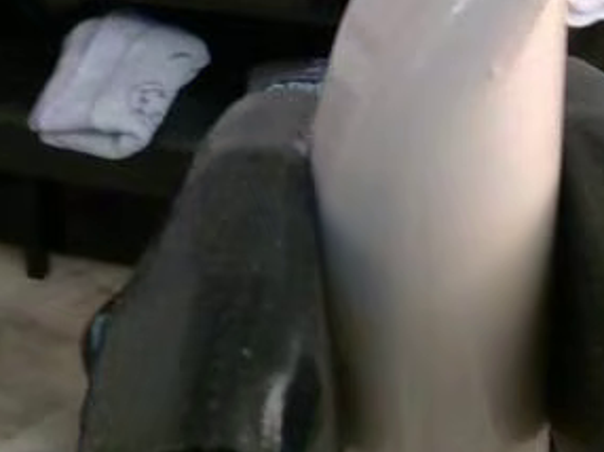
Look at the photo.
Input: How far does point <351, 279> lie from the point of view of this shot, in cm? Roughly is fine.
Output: Roughly 7 cm
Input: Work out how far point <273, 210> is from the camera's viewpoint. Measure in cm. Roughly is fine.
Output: Roughly 7 cm
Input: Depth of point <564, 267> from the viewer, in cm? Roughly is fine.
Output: Roughly 7 cm
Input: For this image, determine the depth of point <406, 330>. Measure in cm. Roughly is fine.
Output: Roughly 7 cm
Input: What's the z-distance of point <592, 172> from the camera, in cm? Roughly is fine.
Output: Roughly 7 cm
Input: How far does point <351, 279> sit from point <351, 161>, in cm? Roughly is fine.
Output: Roughly 1 cm
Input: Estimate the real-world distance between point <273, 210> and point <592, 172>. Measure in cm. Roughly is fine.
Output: Roughly 3 cm
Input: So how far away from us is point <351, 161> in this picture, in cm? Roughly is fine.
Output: Roughly 6 cm
